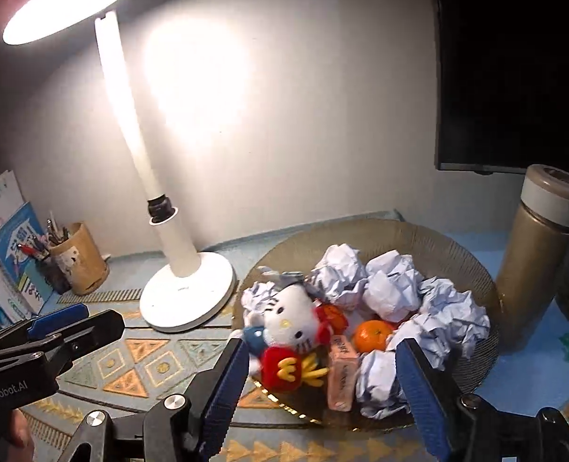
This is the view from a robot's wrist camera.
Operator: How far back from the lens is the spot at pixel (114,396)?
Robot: about 282 mm
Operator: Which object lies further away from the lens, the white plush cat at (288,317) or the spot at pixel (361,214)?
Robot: the spot at pixel (361,214)
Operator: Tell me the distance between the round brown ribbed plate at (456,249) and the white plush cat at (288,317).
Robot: about 214 mm
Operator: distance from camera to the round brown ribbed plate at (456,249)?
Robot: about 295 mm
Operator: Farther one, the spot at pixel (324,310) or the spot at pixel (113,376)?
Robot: the spot at pixel (113,376)
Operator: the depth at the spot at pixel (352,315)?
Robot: about 277 mm
